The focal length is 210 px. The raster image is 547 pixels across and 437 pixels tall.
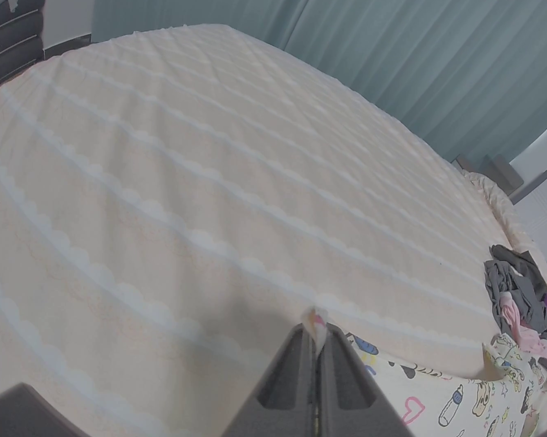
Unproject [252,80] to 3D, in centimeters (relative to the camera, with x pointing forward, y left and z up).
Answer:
(46.5, 6.1, 33.2)

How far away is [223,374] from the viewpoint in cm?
14.1

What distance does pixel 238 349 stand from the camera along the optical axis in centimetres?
15.6

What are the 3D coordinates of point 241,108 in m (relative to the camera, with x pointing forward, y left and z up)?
(0.366, 0.064, 0.200)

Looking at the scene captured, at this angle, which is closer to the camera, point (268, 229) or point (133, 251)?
point (133, 251)

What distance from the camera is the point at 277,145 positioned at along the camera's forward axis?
1.094ft

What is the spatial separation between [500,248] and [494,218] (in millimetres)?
395

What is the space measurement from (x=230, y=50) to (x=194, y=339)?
0.742 m

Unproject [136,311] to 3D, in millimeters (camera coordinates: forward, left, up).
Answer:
(147, 109, -70)

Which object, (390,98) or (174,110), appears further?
(390,98)

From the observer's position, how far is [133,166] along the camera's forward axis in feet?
0.720

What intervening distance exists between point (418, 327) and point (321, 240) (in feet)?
0.584

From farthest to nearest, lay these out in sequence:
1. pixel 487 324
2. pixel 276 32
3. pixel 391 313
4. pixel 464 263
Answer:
pixel 276 32 > pixel 464 263 > pixel 487 324 > pixel 391 313

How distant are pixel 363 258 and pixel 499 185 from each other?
1.561 m

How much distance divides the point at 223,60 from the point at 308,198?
481 mm

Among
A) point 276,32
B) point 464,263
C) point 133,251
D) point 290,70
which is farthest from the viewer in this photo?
point 276,32

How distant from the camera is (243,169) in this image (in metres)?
0.276

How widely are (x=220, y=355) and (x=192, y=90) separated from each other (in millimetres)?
406

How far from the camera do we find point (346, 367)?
60 mm

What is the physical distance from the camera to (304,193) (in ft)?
0.954

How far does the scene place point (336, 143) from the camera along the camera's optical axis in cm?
41.6

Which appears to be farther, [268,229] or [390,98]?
[390,98]

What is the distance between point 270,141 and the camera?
1.093 ft
